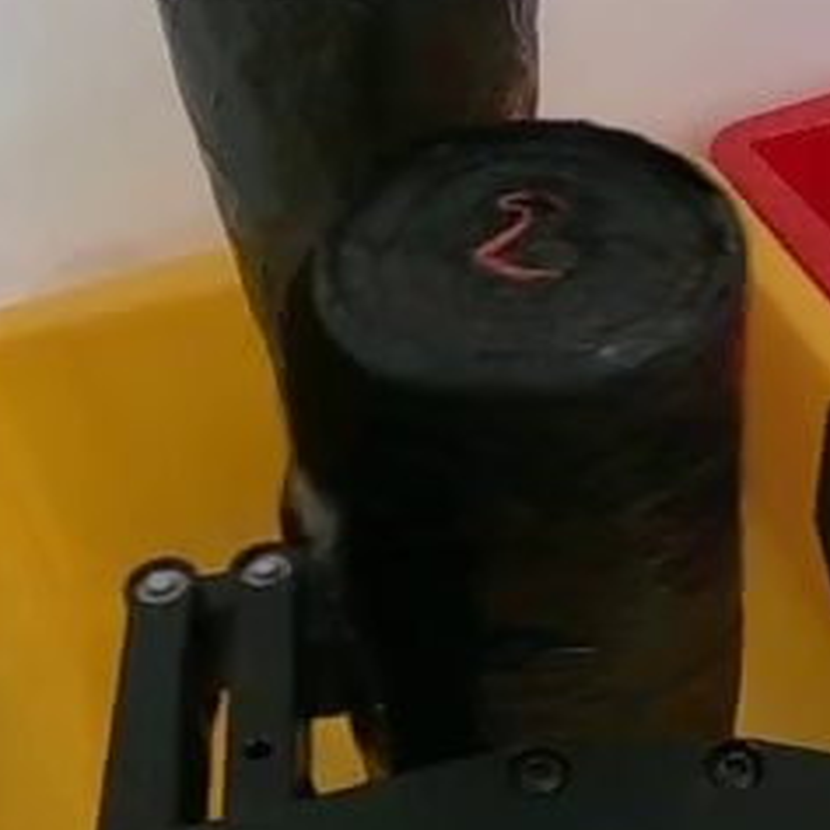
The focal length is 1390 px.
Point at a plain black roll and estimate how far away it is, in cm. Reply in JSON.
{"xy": [316, 1], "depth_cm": 19.4}
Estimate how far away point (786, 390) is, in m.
0.284
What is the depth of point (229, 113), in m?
0.208
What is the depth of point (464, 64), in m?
0.208
